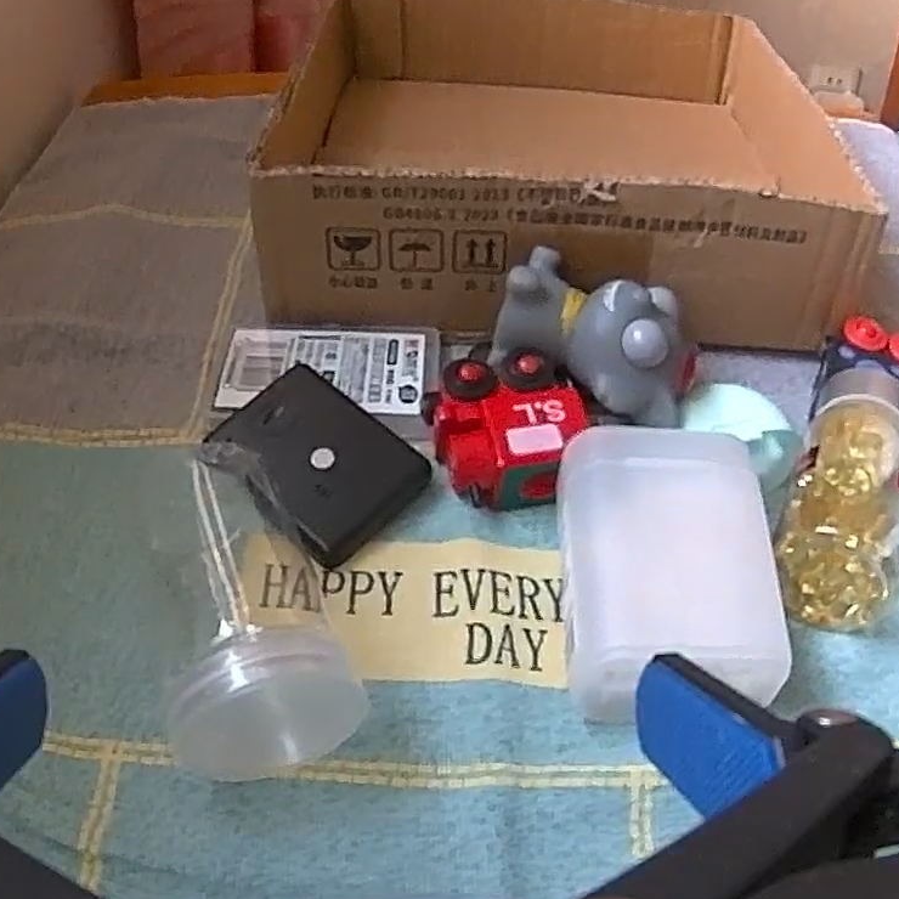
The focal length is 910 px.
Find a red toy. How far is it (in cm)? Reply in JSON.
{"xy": [505, 427], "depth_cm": 29.7}
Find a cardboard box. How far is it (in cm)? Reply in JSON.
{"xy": [437, 136], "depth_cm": 47.2}
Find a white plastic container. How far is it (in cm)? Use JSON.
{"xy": [667, 542], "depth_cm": 24.6}
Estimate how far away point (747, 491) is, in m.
0.256
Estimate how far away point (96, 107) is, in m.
0.545
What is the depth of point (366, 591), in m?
0.287
